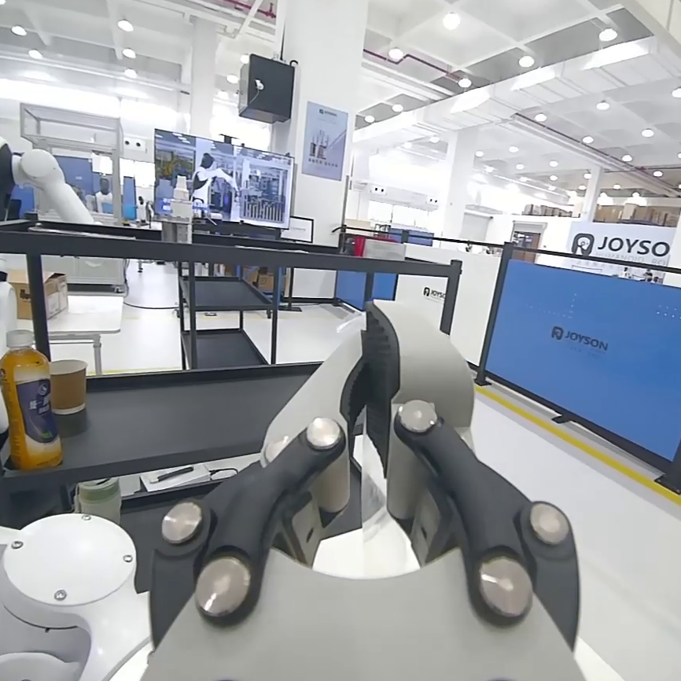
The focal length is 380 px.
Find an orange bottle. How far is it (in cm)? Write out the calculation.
Location: (32, 399)
Opposite edges: (18, 330), (38, 470)
Size in the image = √((38 − 18)² + (470 − 330)²) = 141 px
Actual size ≈ 20.1 cm
Depth = focal length × actual size ÷ size in the image = 380 × 20.1 ÷ 141 = 54.2 cm
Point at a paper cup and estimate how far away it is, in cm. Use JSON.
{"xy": [69, 384], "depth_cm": 66.8}
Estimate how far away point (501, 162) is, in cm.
563.8
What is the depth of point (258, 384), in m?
0.91
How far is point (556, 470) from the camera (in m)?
2.00
